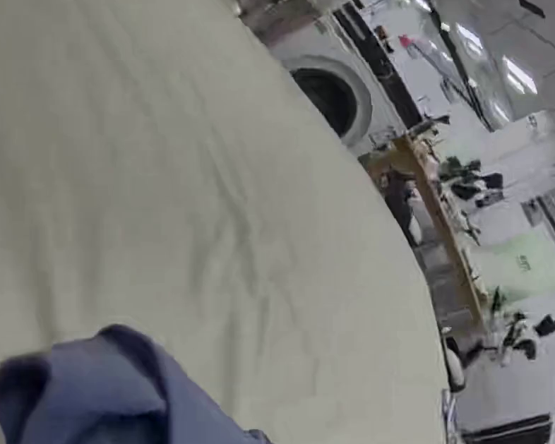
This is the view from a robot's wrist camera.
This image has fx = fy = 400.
1. Between the spot at pixel (x=348, y=123) and the spot at pixel (x=195, y=6), how far is it in metres? Number only.
1.08
2. Which is the closer of the two, the spot at pixel (x=283, y=63) or the spot at pixel (x=358, y=174)?
spot at pixel (x=358, y=174)
3. At what distance from the camera does the spot at pixel (x=348, y=123) appear in metres? Number only.
1.67
